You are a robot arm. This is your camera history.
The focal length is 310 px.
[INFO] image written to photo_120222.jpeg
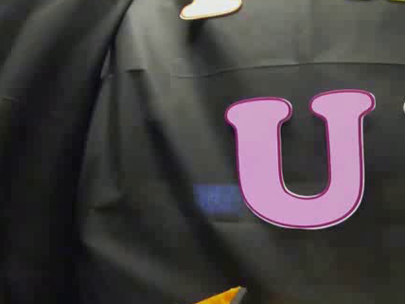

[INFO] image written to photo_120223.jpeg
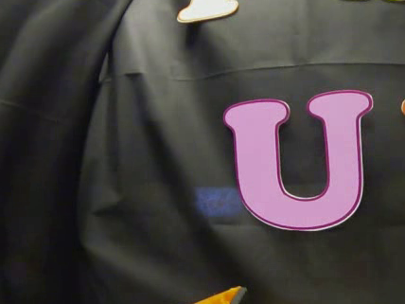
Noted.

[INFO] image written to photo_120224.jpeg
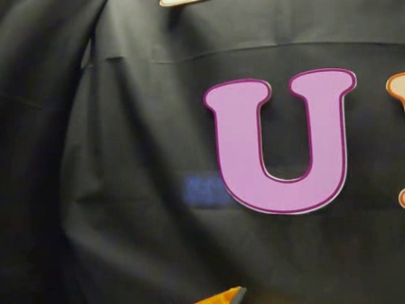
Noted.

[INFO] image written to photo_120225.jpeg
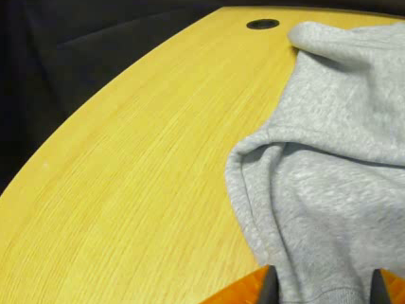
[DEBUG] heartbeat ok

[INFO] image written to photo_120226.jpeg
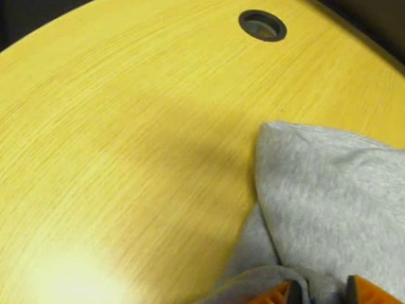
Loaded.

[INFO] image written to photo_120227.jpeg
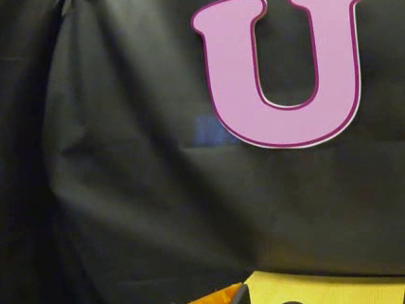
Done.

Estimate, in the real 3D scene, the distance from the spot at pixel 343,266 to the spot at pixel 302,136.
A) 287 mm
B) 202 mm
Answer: A
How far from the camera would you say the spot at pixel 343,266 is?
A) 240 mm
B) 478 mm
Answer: B
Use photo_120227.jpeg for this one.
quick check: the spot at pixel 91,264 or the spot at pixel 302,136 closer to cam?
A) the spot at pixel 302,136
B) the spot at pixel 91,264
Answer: A
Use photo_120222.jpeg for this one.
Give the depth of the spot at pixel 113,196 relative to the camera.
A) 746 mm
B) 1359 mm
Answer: A
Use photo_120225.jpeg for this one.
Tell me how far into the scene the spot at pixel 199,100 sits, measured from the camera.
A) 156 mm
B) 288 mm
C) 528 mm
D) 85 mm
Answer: B
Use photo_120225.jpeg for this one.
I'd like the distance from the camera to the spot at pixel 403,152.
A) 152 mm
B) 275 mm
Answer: A
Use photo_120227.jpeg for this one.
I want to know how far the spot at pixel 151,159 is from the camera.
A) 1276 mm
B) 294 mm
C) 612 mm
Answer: C
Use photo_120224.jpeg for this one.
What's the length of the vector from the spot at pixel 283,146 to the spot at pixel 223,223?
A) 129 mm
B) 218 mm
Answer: B
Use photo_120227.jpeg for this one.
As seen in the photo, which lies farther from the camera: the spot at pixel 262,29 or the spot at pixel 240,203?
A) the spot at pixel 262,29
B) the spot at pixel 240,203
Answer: B
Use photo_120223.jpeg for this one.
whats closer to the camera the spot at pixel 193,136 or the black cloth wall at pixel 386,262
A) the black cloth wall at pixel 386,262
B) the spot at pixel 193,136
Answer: A
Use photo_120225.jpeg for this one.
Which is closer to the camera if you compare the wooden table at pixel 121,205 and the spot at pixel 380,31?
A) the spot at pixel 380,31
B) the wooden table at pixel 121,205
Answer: B
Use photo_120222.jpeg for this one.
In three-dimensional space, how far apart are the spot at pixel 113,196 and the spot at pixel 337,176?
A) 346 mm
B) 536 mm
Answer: B
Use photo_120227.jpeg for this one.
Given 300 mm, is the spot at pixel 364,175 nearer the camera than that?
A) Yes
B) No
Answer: B
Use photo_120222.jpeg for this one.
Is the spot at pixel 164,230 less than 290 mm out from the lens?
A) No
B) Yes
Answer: A
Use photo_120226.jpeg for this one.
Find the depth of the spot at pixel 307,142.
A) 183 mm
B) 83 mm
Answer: A
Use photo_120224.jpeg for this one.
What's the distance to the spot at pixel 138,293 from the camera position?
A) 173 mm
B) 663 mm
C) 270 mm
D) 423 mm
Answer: B
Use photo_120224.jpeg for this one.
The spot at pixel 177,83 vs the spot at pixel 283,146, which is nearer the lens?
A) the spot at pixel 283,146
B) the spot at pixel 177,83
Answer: A
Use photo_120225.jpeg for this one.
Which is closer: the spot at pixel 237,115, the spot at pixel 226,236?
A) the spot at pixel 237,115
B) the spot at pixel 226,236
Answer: B
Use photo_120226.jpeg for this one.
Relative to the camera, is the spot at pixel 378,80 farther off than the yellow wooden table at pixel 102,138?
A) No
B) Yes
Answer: B
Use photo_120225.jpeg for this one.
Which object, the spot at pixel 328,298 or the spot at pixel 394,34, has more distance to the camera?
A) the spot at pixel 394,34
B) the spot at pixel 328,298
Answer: A
